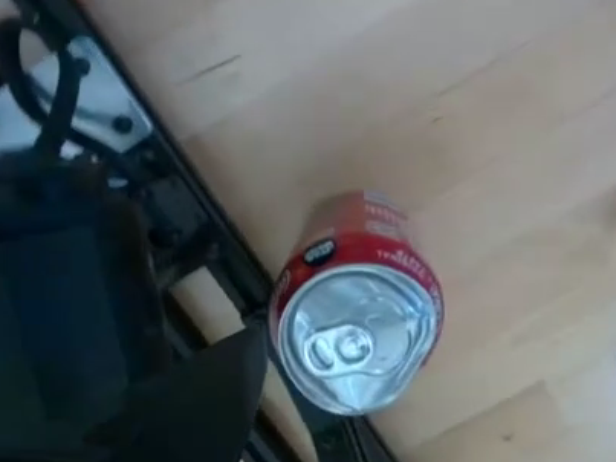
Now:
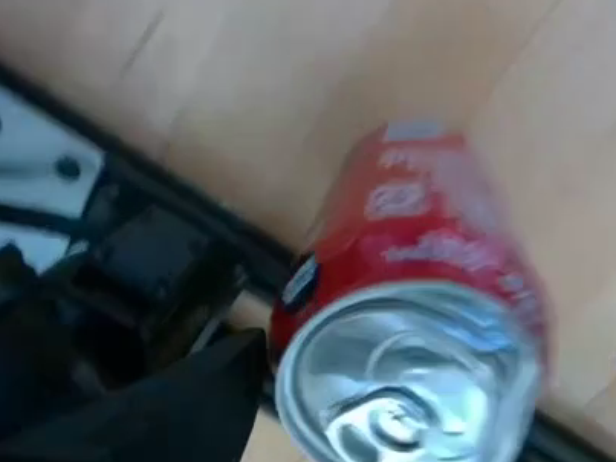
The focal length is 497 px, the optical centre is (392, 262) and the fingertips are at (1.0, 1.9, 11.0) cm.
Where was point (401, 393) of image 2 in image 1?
[361, 327]
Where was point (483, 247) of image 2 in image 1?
[425, 269]
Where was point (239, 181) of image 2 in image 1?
[233, 183]
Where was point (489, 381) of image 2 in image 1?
[413, 332]
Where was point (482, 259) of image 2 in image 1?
[424, 273]
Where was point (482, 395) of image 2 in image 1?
[407, 338]
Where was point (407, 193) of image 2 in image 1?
[388, 229]
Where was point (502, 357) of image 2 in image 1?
[422, 323]
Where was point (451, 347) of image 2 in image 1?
[399, 309]
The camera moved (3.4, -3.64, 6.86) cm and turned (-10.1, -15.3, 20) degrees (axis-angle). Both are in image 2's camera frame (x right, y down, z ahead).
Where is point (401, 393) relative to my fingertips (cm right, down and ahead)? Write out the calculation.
In image 1: (361, 327)
Lens distortion: small
Without the rotation = (361, 327) rotated by (10.1, 15.3, -20) degrees = (502, 224)
Shift in y = 224 - 393 = -169 px
Pixels from centre = 224 - 262 = -38 px
Depth = (focal length × move down - pixels from centre × move ahead) / shift = (497 × (-3.64) - (-38) × 6.86) / (-169) = (-1809.08 - (-260.68)) / (-169) = -1548.4 / (-169) = 9.2 cm
Right of the camera = (x - centre x) × depth / focal length = (401 - 392) × 9.2 / 497 = 0.2 cm
Down from the camera = (y - centre y) × depth / focal length = (393 - 262) × 9.2 / 497 = 2.4 cm
Offset = (right, down, depth) - fingertips = (0.2, 2.4, 9.2) - (1.0, 1.9, 11.0) = (-0.8, 0.5, -1.8) cm
Between the fingers? yes
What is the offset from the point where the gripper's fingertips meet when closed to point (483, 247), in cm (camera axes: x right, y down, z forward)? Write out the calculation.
In image 1: (425, 269)
Lens distortion: small
Without the rotation = (425, 269) rotated by (10.1, 15.3, -20) degrees = (548, 143)
Shift in y = 143 - 247 = -104 px
Pixels from centre = 143 - 262 = -119 px
Depth = (focal length × move down - pixels from centre × move ahead) / shift = (497 × (-3.64) - (-119) × 6.86) / (-104) = (-1809.08 - (-816.34)) / (-104) = -992.74 / (-104) = 9.5 cm
Right of the camera = (x - centre x) × depth / focal length = (483 - 392) × 9.5 / 497 = 1.7 cm
Down from the camera = (y - centre y) × depth / focal length = (247 - 262) × 9.5 / 497 = -0.3 cm
Offset = (right, down, depth) - fingertips = (1.7, -0.3, 9.5) - (1.0, 1.9, 11.0) = (0.7, -2.2, -1.5) cm
Between the fingers? no
